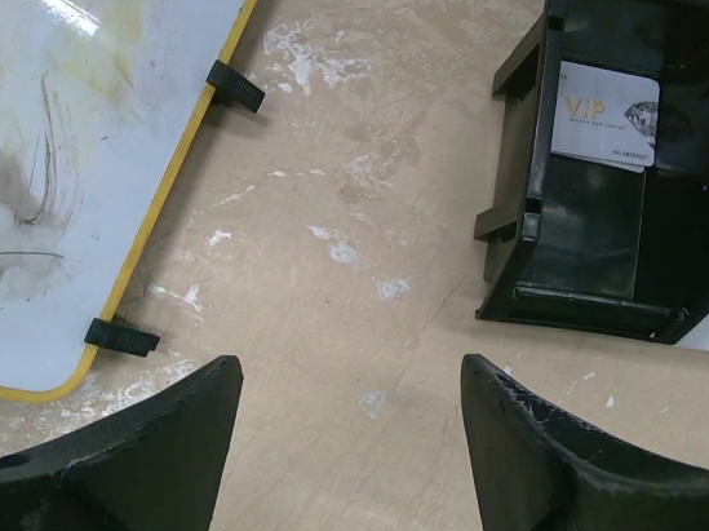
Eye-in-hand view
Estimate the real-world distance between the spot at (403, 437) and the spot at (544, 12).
roughly 241 millimeters
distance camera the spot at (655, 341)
roughly 281 millimeters
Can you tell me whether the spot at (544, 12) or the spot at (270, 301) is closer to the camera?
the spot at (544, 12)
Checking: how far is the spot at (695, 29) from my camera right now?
roughly 264 millimeters
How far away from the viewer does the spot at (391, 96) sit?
roughly 312 millimeters
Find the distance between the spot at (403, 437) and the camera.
roughly 298 millimeters
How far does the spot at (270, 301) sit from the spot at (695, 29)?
roughly 279 millimeters
